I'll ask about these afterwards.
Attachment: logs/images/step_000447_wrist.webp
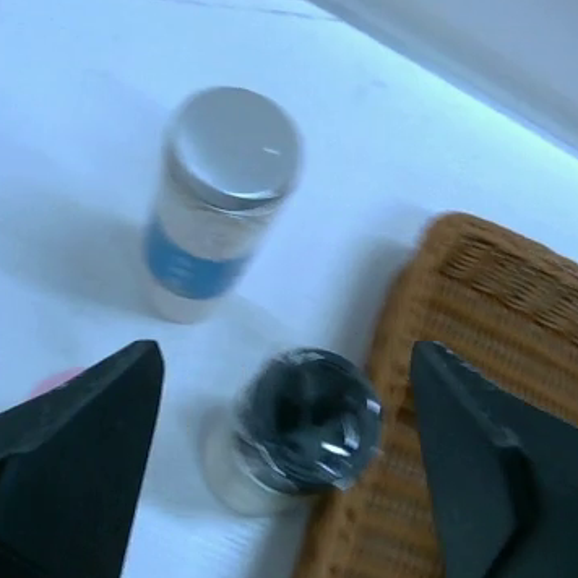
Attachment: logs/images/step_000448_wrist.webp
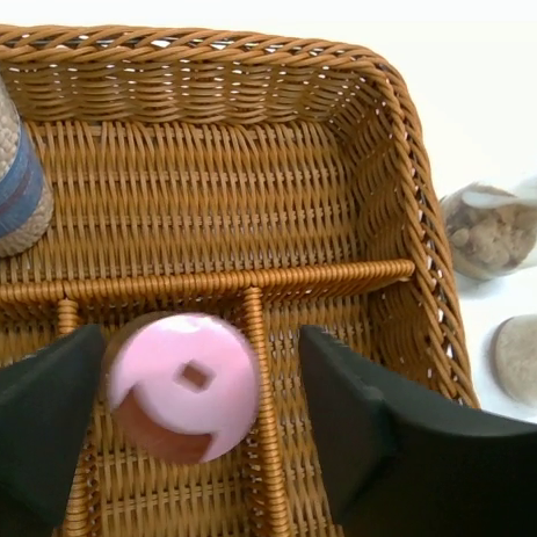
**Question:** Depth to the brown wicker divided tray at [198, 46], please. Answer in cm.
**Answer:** 22.8cm

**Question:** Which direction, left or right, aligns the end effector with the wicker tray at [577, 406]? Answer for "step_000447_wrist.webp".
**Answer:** right

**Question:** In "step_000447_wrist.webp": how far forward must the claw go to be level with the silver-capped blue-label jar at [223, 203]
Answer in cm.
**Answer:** 11.1cm

